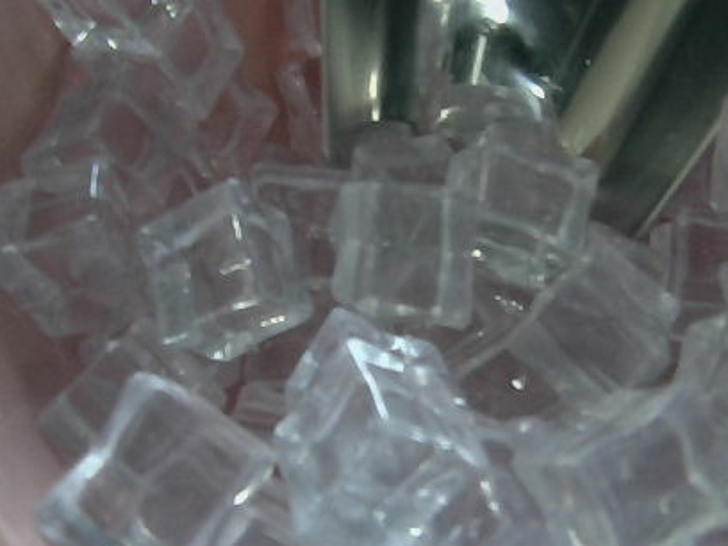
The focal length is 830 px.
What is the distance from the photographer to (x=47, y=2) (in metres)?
0.155

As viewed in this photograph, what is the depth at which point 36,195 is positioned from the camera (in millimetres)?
149

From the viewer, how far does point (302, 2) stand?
0.658 ft

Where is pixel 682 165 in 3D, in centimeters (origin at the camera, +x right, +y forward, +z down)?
(5.4, 14.1, -1.8)

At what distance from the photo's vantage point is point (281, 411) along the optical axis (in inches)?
5.60

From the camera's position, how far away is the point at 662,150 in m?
0.140

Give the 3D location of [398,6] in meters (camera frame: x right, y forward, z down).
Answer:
(0.006, 0.140, -0.045)

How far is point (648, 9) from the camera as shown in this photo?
0.145m

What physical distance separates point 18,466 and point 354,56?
3.37 inches

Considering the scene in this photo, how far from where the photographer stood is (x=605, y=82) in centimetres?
13.8

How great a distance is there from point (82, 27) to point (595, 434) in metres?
0.118

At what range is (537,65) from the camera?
14.7 cm

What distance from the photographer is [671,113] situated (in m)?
0.135

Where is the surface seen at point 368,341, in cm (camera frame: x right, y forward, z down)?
(0.1, 12.7, 1.1)

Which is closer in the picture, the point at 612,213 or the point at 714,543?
the point at 714,543

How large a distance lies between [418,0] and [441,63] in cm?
2.0

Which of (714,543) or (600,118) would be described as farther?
(600,118)

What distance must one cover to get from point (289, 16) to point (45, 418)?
116mm

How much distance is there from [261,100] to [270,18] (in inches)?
0.79
